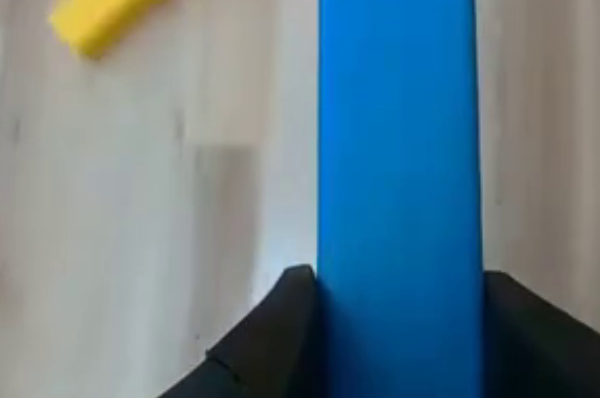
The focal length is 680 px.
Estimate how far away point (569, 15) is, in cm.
28.7
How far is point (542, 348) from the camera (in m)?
0.08
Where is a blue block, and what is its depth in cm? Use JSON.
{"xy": [401, 214], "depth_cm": 9.8}
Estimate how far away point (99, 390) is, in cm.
28.0
